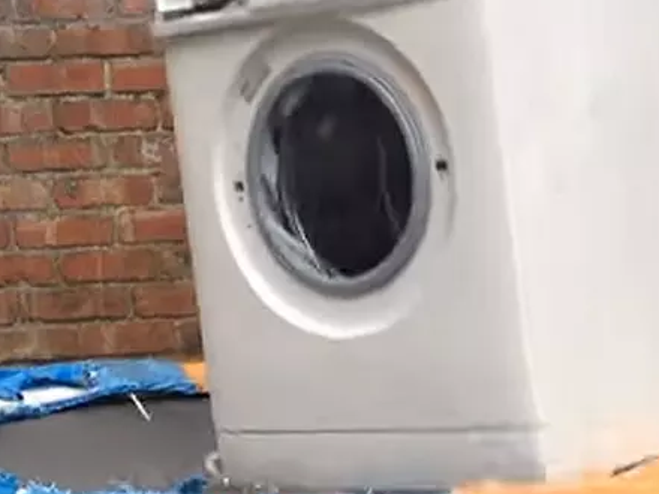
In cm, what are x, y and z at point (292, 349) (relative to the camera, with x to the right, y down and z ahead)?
(-5, 13, 230)

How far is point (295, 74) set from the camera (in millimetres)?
2261

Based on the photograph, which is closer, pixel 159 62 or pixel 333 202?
pixel 333 202

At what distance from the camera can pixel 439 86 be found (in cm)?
210

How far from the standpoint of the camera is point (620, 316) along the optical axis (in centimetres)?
224

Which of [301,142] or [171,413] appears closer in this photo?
[301,142]

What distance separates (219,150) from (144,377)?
0.83 metres

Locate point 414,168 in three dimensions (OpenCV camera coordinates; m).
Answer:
(0.10, -0.09, 2.17)

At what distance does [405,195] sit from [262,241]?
220 mm

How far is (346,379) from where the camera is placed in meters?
2.25

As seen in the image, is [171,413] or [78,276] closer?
[171,413]

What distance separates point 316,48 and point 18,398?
978mm

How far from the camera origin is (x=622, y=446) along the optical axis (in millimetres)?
2240

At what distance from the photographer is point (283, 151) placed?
2.34 meters

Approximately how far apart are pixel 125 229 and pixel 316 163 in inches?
61.1

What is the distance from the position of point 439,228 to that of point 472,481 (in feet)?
1.01

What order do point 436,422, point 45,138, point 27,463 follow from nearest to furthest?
point 436,422 < point 27,463 < point 45,138

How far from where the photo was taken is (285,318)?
230 centimetres

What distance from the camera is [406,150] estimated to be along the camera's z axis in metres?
2.19

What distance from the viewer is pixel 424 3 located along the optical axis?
2093 mm

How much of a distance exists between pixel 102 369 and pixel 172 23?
3.06ft

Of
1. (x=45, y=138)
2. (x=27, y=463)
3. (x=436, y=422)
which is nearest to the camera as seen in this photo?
(x=436, y=422)

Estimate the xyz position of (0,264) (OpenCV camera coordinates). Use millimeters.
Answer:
(-693, 37, 3816)
